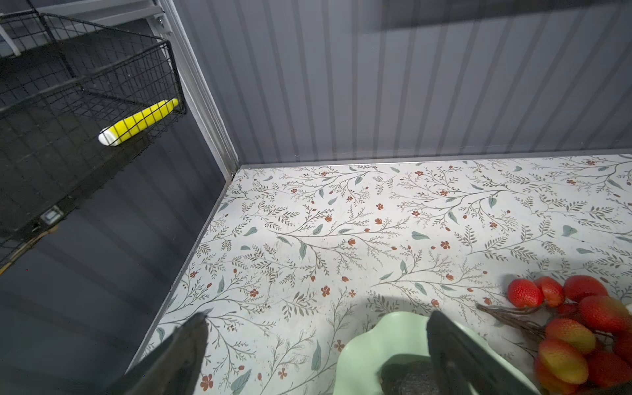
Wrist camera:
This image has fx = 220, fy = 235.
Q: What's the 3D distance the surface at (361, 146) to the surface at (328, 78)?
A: approx. 193mm
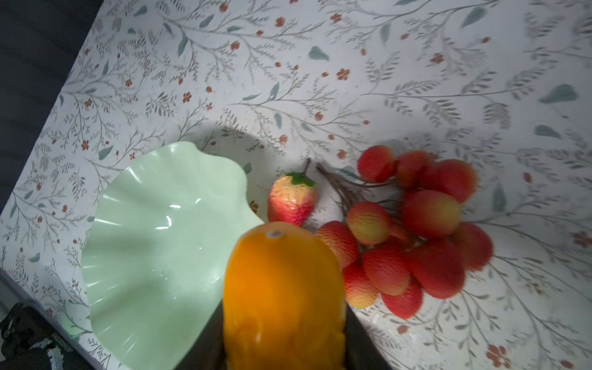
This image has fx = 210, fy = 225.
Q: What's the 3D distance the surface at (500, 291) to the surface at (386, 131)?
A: approx. 182mm
